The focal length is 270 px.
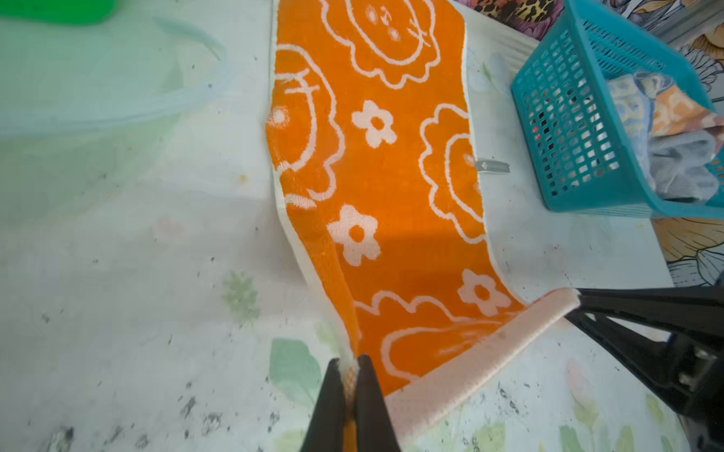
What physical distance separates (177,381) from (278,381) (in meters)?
0.059

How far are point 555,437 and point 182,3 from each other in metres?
0.503

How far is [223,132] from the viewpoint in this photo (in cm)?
21.0

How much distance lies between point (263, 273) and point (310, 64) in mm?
190

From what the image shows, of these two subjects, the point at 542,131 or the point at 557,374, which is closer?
the point at 557,374

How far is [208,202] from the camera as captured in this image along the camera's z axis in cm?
19.3

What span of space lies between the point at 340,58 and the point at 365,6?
8.8 cm

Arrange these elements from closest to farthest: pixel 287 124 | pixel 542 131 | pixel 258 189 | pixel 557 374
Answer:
pixel 258 189 < pixel 287 124 < pixel 557 374 < pixel 542 131

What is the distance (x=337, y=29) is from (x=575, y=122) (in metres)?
0.282

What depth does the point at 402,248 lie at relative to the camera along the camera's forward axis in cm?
25.2

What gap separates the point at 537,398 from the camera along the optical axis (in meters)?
0.280

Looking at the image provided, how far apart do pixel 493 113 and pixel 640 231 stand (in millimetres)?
321

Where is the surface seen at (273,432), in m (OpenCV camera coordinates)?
(-0.057, 0.124, 0.177)

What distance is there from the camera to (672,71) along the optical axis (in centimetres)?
46.3

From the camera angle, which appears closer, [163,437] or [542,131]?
[163,437]

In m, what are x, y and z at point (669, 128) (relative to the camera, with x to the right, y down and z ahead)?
(0.445, -0.132, 0.416)

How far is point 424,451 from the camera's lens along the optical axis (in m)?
0.218

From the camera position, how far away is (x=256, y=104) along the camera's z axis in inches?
9.00

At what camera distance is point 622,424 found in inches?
12.75

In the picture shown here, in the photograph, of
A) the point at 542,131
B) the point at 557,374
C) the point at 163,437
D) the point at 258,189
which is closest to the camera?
the point at 163,437

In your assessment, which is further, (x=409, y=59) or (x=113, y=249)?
(x=409, y=59)

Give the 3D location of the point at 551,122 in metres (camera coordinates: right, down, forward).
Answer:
(0.233, -0.120, 0.347)

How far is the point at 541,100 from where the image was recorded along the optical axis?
0.359 meters
